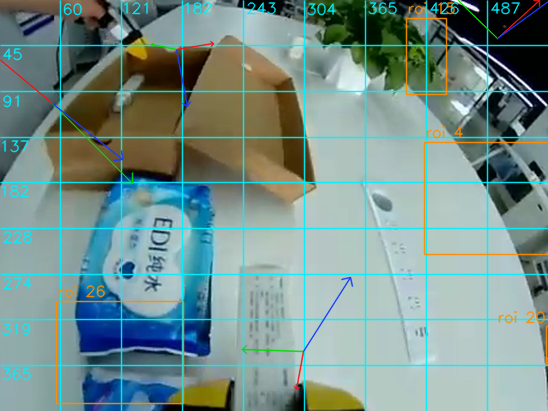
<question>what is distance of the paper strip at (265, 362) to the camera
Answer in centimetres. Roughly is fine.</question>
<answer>around 10 centimeters</answer>
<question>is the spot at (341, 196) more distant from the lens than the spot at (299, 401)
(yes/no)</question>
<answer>yes</answer>
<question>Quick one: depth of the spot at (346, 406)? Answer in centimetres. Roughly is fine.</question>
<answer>around 7 centimeters</answer>
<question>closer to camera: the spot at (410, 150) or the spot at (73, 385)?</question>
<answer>the spot at (73, 385)</answer>
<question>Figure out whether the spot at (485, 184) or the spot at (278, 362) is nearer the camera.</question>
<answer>the spot at (278, 362)</answer>
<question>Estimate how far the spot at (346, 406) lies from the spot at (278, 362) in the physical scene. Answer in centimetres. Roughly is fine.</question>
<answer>around 4 centimeters</answer>
